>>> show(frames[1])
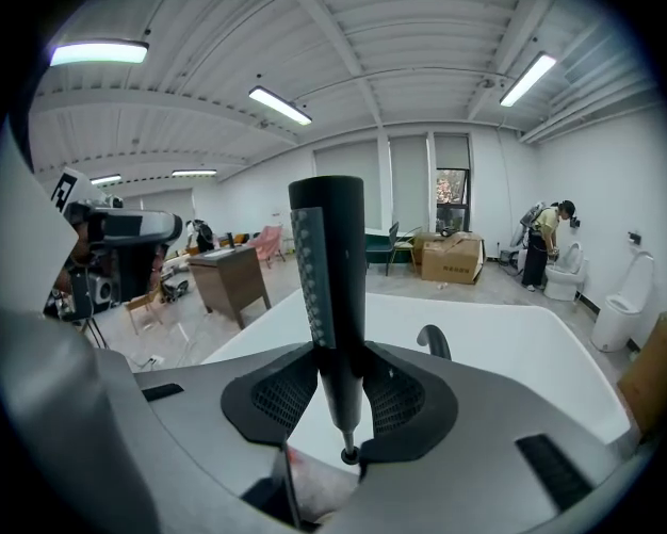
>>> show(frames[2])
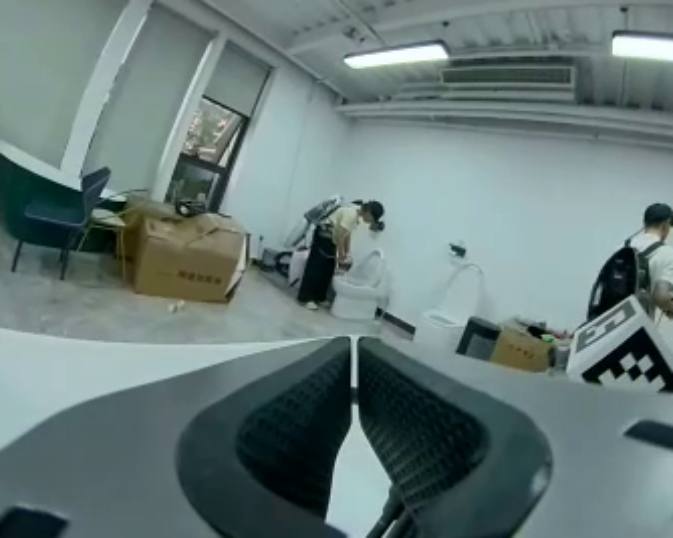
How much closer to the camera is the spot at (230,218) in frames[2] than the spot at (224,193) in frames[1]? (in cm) 211 cm.
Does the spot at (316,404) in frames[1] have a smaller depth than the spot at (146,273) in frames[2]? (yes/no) Yes.
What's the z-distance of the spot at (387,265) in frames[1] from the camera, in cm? 250 cm.
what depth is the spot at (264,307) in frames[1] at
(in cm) 201 cm.
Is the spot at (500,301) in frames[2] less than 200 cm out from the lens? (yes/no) No.
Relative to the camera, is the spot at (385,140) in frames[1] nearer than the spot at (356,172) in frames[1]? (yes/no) Yes.
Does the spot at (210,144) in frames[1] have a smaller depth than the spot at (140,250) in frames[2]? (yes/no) No.
